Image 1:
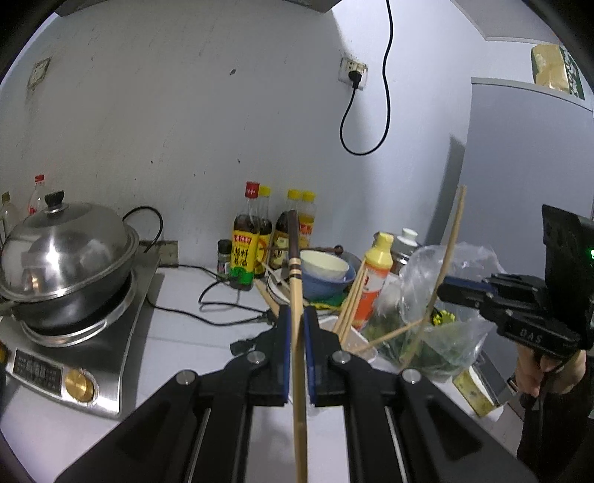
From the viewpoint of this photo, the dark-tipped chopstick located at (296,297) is 5.2 inches away.
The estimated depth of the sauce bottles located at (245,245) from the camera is 19.8 inches.
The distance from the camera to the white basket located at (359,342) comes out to 12.2 inches.
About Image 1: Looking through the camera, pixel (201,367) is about 12.8 inches away.
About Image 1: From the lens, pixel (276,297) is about 19.1 inches away.
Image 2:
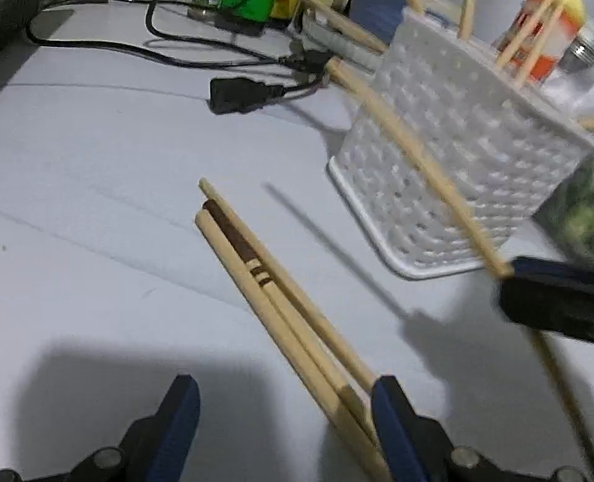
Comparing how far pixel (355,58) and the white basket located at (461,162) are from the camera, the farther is pixel (355,58).
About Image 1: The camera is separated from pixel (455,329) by 10.4 inches.
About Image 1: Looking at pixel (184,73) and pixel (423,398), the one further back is pixel (184,73).
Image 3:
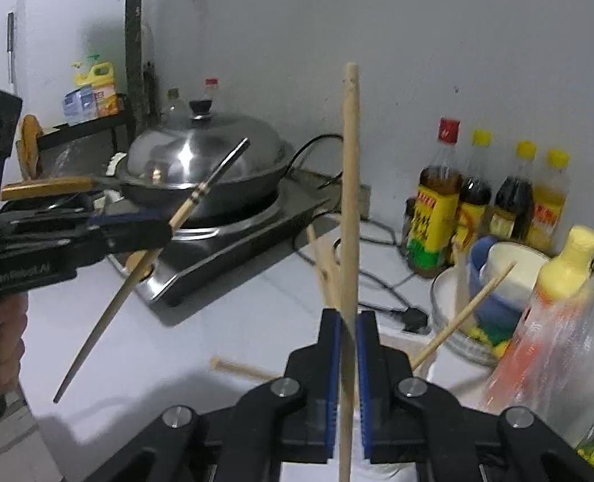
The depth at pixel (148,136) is 21.1 inches.
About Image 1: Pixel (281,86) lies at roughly 18.7 inches from the camera.
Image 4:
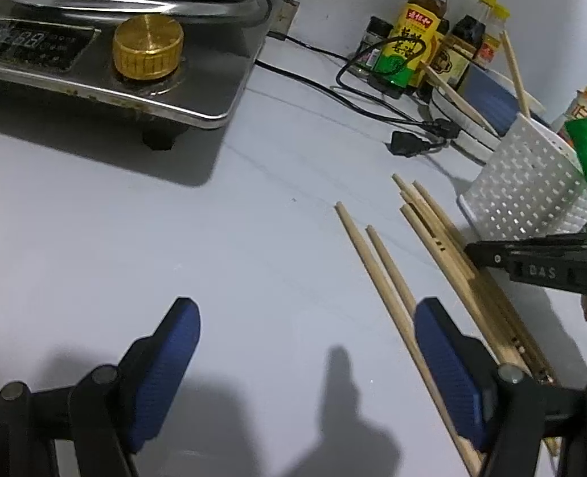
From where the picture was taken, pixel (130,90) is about 6.2 inches away.
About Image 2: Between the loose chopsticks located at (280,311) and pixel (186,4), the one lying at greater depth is pixel (186,4).
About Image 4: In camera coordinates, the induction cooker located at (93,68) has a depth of 6.2 inches.
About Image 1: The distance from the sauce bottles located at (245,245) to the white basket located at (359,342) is 12.5 inches.
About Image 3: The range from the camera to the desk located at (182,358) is 16.7 inches.
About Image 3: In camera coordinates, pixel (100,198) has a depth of 26.0 inches.
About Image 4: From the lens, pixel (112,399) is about 2.7 inches away.
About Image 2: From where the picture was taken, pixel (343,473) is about 4.7 inches away.
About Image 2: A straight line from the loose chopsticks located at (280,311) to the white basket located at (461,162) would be 4.0 inches long.
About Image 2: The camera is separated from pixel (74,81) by 9.2 inches.
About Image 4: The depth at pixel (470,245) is 10.2 inches.
